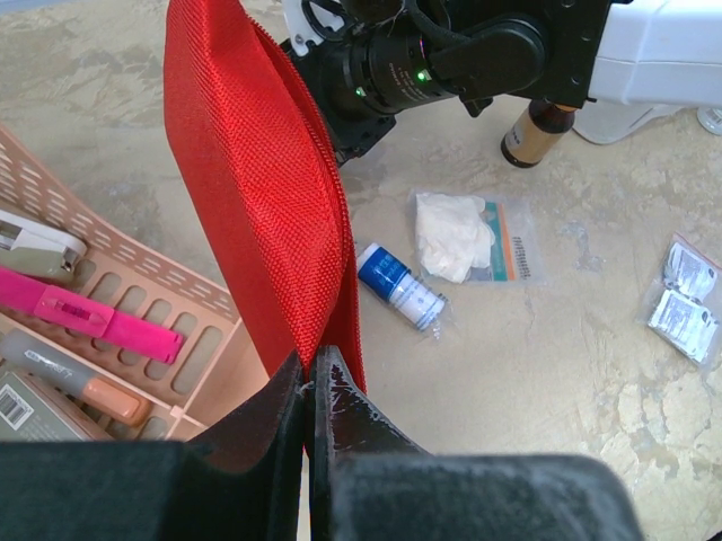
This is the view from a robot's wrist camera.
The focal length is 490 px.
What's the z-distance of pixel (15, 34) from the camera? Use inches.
17.9in
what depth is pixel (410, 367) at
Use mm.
410mm
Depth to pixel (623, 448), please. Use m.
0.420m
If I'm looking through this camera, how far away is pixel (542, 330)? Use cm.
44.5cm
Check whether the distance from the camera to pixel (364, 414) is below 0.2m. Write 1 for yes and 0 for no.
1
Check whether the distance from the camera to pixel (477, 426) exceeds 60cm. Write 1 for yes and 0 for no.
0
